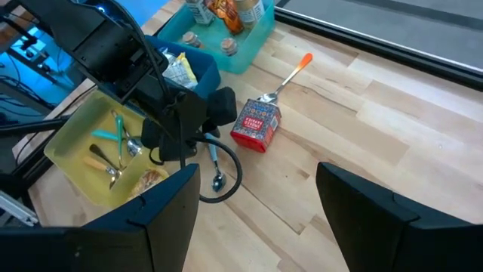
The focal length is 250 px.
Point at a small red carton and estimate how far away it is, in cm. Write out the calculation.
Position in the image: (255, 125)
Edges: (246, 146), (266, 103)
Apparent size = sqrt((266 - 246)**2 + (146 - 103)**2) = 47 px
Physical size ~ 8.8 cm
Depth = focal length * physical size / apparent size = 250 * 8.8 / 47 = 46.8 cm
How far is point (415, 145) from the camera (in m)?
0.38
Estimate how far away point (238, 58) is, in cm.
52.7
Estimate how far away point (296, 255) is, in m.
0.37
